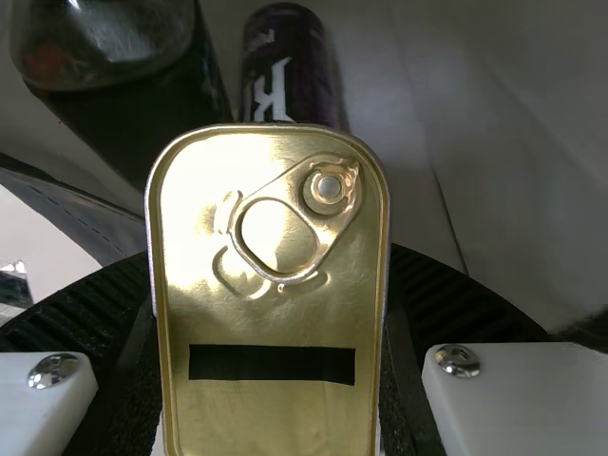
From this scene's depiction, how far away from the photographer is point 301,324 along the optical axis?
86 mm

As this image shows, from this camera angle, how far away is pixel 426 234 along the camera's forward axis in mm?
225

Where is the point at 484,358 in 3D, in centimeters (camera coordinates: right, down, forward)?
(3.1, 2.3, 6.4)

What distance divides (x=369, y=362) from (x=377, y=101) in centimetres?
21.7

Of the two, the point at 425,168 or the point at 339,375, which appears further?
the point at 425,168

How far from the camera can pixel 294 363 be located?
87mm

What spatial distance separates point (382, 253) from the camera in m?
0.08

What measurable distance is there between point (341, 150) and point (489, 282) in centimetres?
17.2

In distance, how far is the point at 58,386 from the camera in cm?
6.0

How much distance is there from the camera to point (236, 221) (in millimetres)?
83

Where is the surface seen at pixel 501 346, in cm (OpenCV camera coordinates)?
(3.5, 2.1, 6.6)

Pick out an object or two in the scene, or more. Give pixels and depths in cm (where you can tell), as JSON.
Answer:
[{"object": "purple can", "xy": [288, 67]}, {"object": "SPAM tin", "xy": [275, 313], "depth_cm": 8.5}, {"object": "dark bottle", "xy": [123, 85]}]

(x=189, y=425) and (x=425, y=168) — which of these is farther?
(x=425, y=168)

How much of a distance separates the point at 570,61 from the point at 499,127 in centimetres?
6.5

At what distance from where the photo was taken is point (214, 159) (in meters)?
0.08

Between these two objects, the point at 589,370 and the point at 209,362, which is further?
the point at 209,362

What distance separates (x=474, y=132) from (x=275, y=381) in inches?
8.98

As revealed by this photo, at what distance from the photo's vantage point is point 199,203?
0.270 feet
